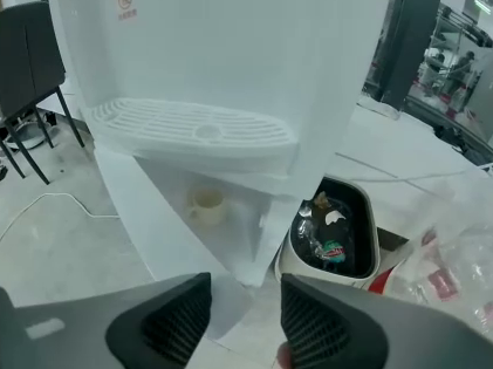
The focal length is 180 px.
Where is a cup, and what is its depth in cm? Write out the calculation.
Location: (206, 205)
Edge pixels: (207, 186), (207, 225)
Apparent size = 225 - 186 = 39 px
Real size: about 9.8 cm
Distance = focal length * real size / apparent size = 180 * 9.8 / 39 = 45.2 cm
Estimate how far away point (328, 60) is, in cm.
8.5
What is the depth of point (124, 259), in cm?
46.1
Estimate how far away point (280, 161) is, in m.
0.13
